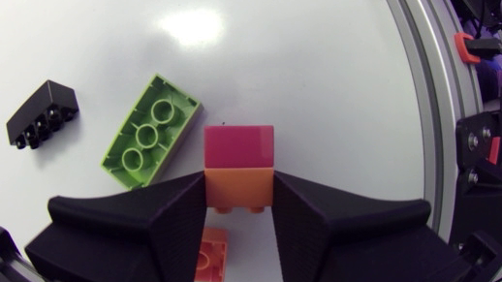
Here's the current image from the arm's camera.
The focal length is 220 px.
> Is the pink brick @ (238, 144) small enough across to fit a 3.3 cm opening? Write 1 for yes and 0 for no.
1
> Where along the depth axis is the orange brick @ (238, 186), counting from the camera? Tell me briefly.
Depth: 10.2 cm.
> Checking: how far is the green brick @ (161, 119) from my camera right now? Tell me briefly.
Around 11.8 cm.
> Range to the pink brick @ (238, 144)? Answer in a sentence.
It's roughly 10.8 cm from the lens.
